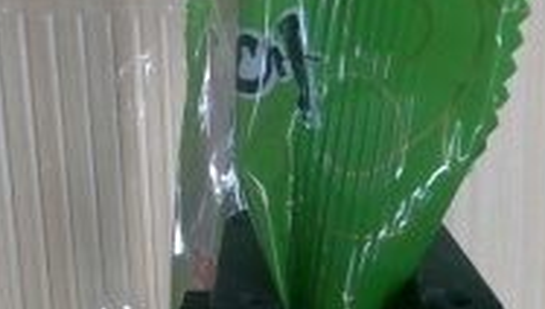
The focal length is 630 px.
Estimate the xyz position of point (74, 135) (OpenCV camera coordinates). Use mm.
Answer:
(-75, -7, 241)

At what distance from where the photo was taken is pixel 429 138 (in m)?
0.077

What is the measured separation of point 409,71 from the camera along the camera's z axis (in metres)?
0.076

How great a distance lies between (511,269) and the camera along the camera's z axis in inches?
11.81

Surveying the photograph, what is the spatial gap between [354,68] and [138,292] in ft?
0.648

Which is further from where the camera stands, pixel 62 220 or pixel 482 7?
pixel 62 220

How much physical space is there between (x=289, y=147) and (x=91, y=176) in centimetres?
18.0

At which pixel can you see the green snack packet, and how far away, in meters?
(357,118), 0.077 meters

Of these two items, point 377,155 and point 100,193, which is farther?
point 100,193

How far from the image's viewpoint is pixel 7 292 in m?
0.237

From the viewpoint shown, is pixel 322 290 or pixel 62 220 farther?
pixel 62 220

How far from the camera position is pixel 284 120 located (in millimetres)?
78

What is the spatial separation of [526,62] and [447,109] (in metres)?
0.239

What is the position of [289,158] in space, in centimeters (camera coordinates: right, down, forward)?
(0.2, 0.1, 7.9)

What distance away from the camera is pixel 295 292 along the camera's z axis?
0.082m

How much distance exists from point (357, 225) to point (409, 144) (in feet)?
0.039

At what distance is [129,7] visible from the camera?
24.4 centimetres

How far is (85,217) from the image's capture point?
0.244 meters
